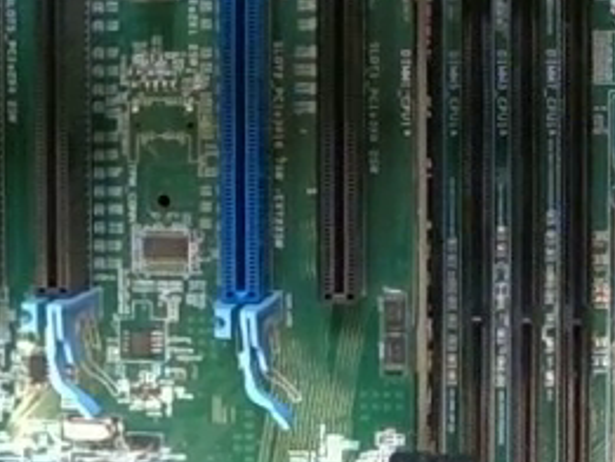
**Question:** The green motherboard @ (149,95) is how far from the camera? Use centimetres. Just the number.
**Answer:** 20.5

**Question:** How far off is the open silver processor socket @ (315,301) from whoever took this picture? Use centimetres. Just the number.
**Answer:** No open silver processor socket visible.

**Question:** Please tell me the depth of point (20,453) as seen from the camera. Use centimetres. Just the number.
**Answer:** 21.9

